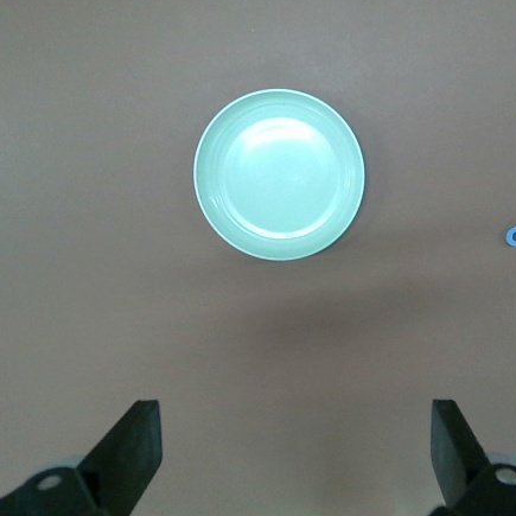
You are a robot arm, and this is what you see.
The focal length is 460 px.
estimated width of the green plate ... 19.7 cm
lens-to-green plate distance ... 54.7 cm
